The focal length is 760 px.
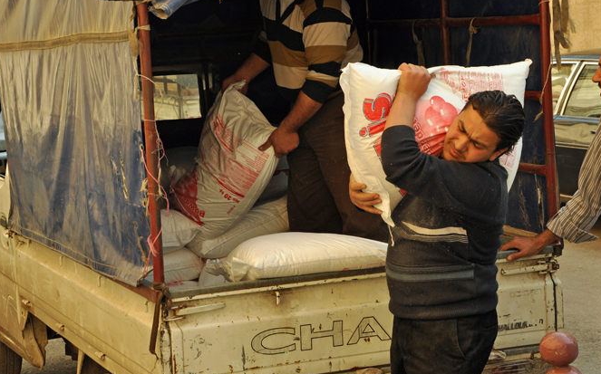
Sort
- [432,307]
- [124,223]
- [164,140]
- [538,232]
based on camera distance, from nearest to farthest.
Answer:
[432,307] → [124,223] → [538,232] → [164,140]

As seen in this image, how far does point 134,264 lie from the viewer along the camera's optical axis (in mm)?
2845

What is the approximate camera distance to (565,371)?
256 centimetres

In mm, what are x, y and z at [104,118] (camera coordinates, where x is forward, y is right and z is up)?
(2967, -765, 269)

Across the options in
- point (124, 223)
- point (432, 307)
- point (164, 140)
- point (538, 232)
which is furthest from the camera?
point (164, 140)

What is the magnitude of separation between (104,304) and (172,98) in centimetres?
257

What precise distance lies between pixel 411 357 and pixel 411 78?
0.92 metres

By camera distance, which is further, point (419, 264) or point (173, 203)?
point (173, 203)

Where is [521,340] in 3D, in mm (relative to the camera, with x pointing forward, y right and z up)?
(3145, 912, -632)

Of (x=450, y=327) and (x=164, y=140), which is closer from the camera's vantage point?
(x=450, y=327)

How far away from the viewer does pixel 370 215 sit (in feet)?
12.0

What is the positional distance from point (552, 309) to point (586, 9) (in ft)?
37.9

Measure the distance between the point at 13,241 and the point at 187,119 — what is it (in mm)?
1696

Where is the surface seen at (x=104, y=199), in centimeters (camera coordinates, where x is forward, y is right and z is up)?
(307, -79, -5)

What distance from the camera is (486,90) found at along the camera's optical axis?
279 centimetres

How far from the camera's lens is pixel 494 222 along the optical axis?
244 centimetres

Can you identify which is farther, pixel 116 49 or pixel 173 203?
pixel 173 203

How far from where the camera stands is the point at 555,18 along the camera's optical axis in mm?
3232

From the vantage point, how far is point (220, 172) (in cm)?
380

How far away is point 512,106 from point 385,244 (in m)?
1.04

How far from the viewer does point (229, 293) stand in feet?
9.03

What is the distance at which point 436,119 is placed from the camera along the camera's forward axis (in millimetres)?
2527

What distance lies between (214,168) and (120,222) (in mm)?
965
